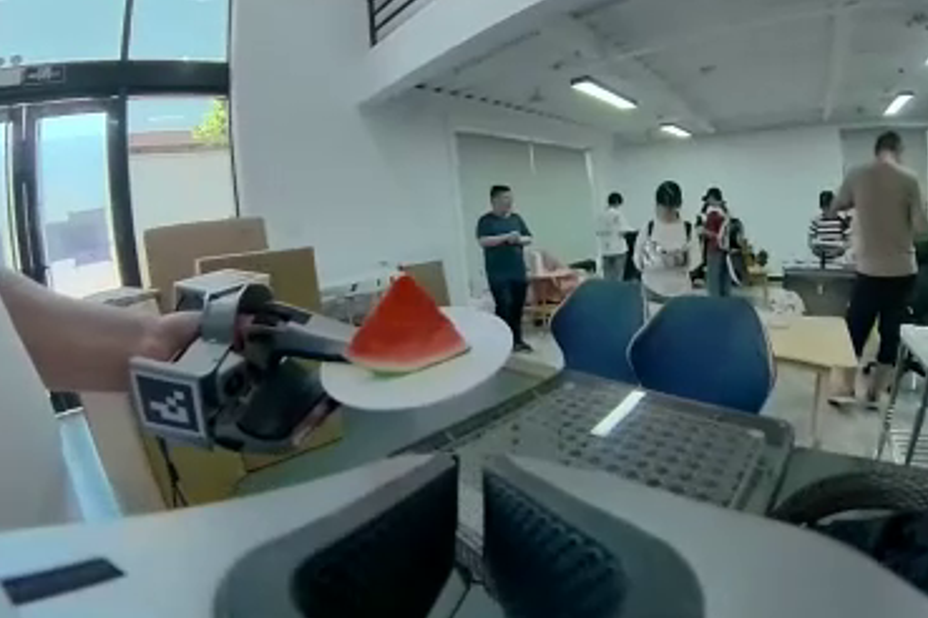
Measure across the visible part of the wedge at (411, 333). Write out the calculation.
Real span: about 6.3 cm
Edge pixels: (376, 368), (437, 308)
Apparent span = sqrt((437 - 376)^2 + (368 - 308)^2) = 86 px
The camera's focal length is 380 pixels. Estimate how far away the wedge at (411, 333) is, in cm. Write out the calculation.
Depth = focal length * real span / apparent span = 380 * 6.3 / 86 = 27.8 cm
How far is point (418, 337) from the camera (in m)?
0.279
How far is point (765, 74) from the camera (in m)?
3.251
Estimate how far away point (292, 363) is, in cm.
31.3
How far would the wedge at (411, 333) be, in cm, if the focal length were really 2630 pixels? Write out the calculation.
Depth = focal length * real span / apparent span = 2630 * 6.3 / 86 = 192.7 cm
